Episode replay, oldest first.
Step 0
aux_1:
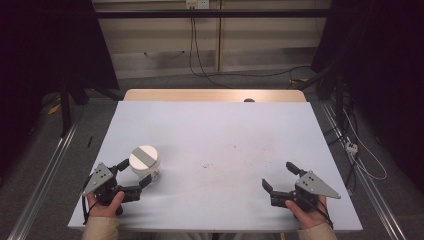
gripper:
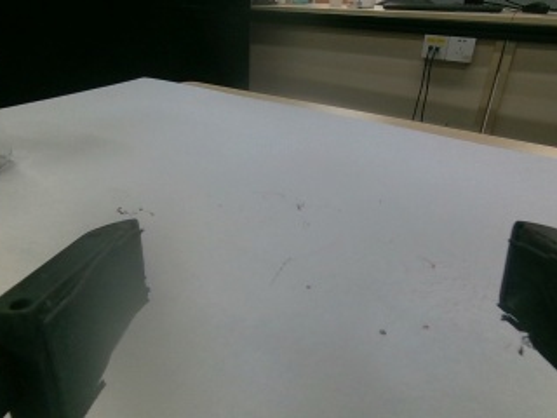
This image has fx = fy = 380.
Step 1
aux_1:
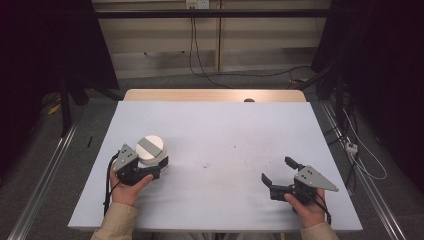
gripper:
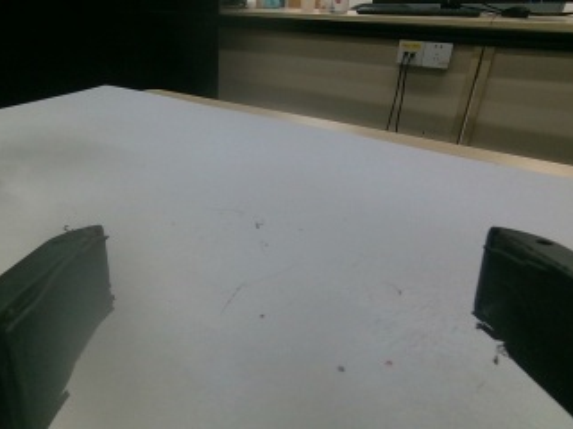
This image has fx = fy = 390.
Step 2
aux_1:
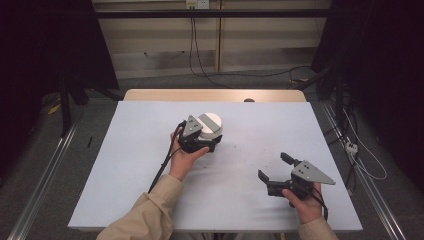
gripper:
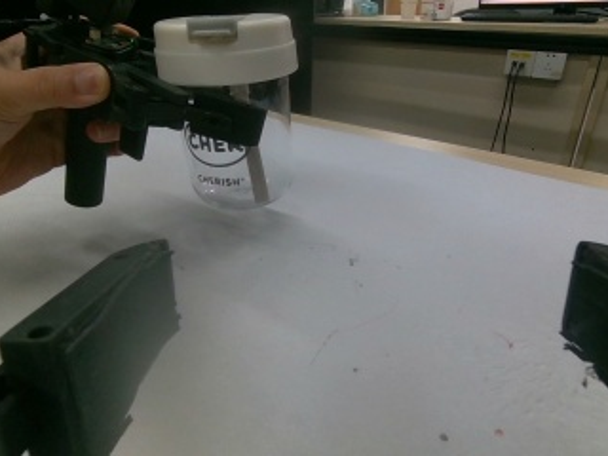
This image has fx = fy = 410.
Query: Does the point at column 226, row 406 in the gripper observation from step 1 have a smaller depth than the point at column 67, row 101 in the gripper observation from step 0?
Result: Yes
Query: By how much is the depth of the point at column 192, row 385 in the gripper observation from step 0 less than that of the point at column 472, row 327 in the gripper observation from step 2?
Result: 4.7 cm
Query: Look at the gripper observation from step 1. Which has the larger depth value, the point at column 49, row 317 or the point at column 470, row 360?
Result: The point at column 470, row 360
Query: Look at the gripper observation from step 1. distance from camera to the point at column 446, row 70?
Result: 134.7 cm
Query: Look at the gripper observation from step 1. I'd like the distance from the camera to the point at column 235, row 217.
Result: 27.9 cm
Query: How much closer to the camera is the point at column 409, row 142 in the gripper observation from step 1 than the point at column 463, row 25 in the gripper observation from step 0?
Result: 75.3 cm
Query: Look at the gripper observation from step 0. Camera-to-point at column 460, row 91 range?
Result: 135.4 cm
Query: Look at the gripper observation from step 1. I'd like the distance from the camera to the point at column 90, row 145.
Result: 39.4 cm
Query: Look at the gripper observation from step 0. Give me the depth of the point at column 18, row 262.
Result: 23.0 cm
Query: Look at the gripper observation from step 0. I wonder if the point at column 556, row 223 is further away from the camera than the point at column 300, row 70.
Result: No
